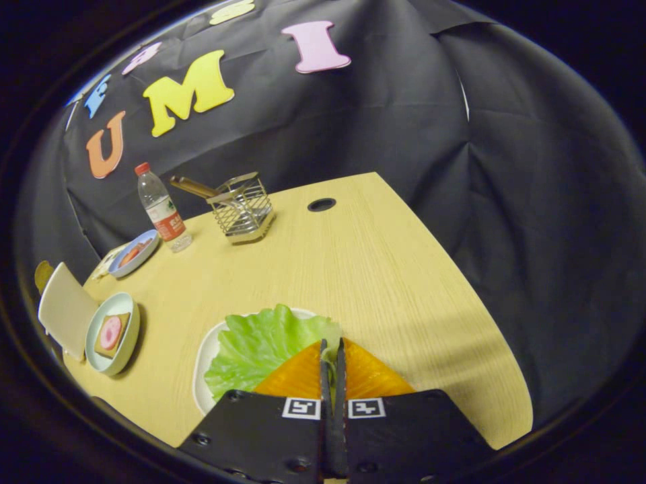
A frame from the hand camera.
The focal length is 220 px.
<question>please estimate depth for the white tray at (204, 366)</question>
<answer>5.9 in</answer>
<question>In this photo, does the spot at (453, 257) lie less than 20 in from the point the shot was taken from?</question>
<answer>No</answer>
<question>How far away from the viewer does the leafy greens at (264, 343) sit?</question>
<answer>6.4 in</answer>
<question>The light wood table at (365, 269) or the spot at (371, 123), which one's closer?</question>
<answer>The light wood table at (365, 269)</answer>
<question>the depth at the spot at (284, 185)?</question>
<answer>27.2 in</answer>
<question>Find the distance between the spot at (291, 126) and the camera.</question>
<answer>22.5 in</answer>
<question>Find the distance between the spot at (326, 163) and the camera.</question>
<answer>25.9 in</answer>
